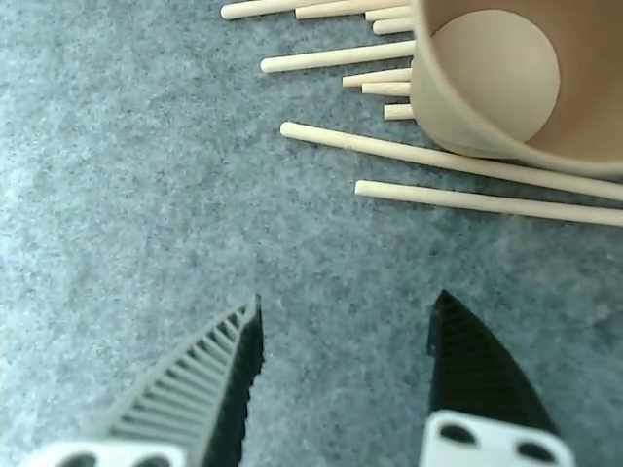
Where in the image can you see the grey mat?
(147, 195)

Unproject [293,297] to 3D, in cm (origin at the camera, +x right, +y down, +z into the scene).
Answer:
(-0.6, 2.3, 16.1)

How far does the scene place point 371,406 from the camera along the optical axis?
0.491 ft

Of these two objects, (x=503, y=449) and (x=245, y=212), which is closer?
(x=503, y=449)

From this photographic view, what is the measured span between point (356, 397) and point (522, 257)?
7.7 centimetres

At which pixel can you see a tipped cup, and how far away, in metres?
(496, 68), 0.161 metres

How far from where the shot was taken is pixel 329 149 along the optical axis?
0.568ft

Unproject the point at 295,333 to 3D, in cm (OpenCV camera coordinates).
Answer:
(-0.5, 3.5, 15.8)

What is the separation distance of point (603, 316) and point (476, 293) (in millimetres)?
42

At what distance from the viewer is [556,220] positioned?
159 millimetres

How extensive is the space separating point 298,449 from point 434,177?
0.357 feet

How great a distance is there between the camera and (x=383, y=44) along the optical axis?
18.2 cm

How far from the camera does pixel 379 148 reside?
0.550ft

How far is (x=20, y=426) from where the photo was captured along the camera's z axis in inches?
6.21

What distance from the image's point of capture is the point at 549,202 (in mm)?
156

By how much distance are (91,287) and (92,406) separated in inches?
1.69

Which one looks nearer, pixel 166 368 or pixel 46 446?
pixel 166 368

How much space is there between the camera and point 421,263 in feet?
0.524
